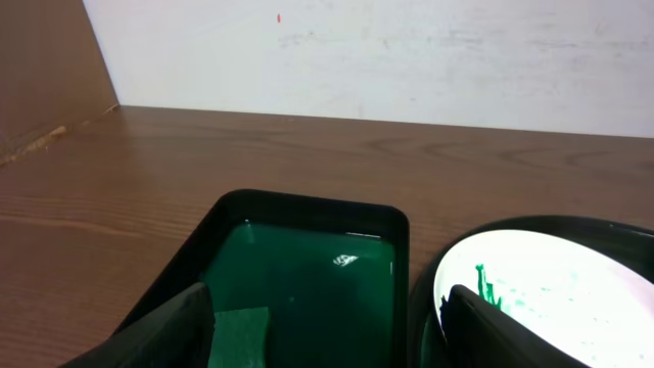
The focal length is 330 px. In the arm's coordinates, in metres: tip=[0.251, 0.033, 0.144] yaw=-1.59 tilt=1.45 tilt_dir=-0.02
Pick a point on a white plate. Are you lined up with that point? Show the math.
White plate: at (553, 291)
Spot straight below the gripper: below the picture
Error right in the picture ≈ 0.194 m
Error up in the picture ≈ 0.124 m
Picture right, in the arm's axes = (cos(yaw), sin(yaw)) = (cos(-1.59), sin(-1.59)) = (-0.019, -1.000)
Picture up, in the arm's axes = (-sin(yaw), cos(yaw)) = (1.000, -0.019)
Move = error right · picture right + error up · picture up = 0.194 · (-0.019, -1.000) + 0.124 · (1.000, -0.019) = (0.120, -0.196) m
Goal = tip + move = (0.251, 0.033) + (0.120, -0.196) = (0.371, -0.163) m
Length of the move = √(0.120² + (-0.196)²) = 0.230 m
Lined up (within 0.02 m)? 0.230 ≥ 0.02, so no
